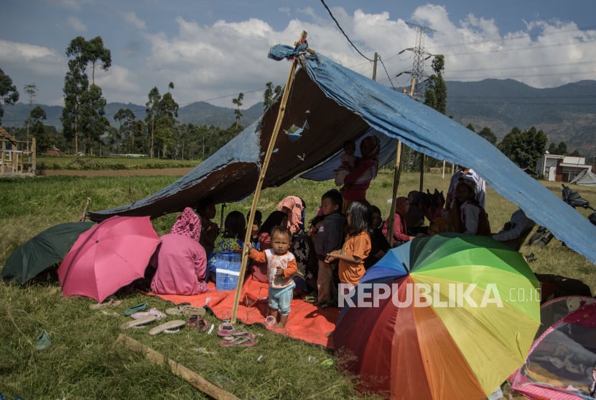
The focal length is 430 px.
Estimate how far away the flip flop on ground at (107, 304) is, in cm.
508.2
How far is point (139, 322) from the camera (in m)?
4.55
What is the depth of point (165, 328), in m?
4.41
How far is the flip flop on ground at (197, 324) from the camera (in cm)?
458.2
